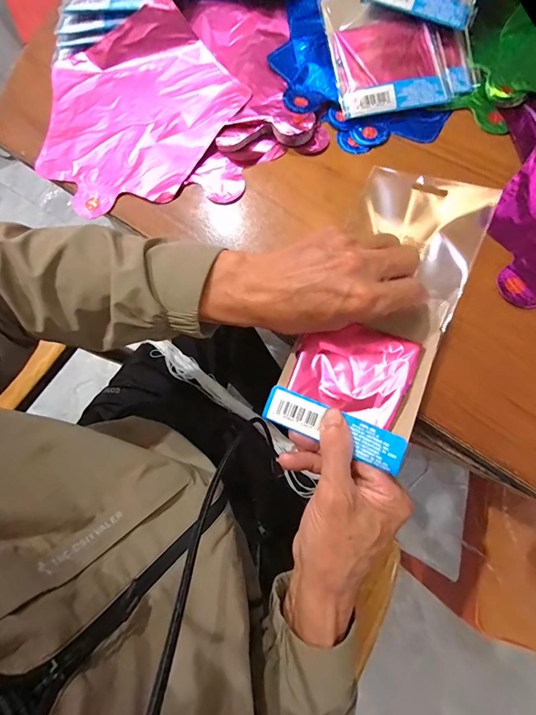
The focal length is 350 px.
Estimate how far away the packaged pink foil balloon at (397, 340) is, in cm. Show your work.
Edges: (458, 182), (356, 458)
True size ≈ 25.9 cm
Size in the image = sqrt((458 - 356)^2 + (458 - 182)^2) = 294 px
Depth = focal length * true size / size in the image = 350 * 25.9 / 294 = 30.8 cm
